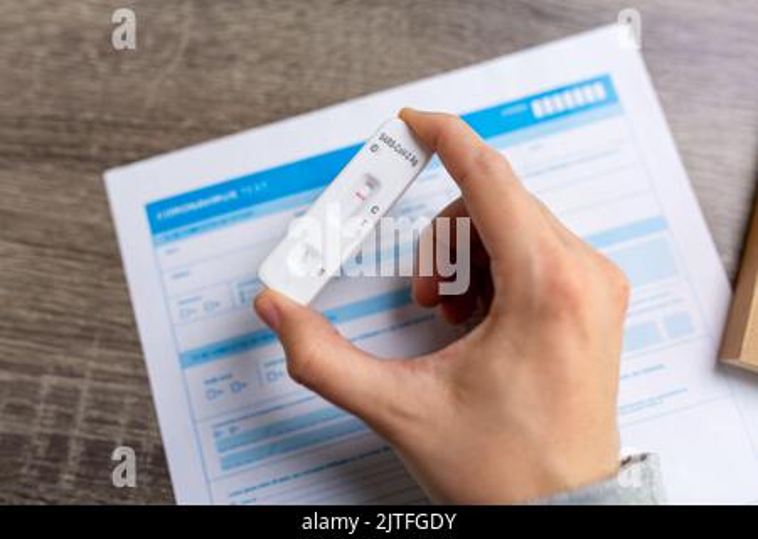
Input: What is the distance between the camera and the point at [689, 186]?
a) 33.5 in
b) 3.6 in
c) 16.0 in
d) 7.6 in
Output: c)
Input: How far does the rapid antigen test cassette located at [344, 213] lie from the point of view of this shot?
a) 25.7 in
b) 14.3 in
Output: b)
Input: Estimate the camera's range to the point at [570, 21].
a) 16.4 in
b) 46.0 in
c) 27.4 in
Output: a)
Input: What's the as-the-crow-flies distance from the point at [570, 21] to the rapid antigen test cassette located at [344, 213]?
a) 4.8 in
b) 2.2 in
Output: a)
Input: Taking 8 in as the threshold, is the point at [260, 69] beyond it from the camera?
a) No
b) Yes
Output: b)
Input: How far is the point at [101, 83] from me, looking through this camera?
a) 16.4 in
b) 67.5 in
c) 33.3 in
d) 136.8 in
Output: a)
